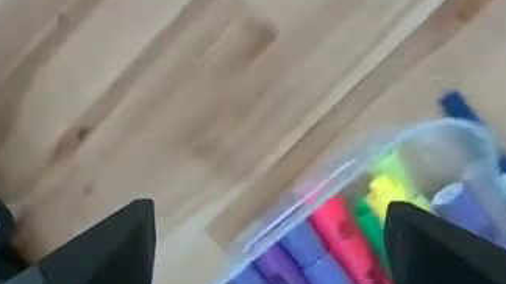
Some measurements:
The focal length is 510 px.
Query: When the blue pen at pixel (453,102) is pulled away from the blue cap at pixel (303,245), which side of the blue pen at pixel (453,102) goes first, left or right?
Result: right
Query: After rotating this photo by 360 degrees, is the blue pen at pixel (453,102) to the right or left of the blue cap at pixel (303,245)?
Result: right
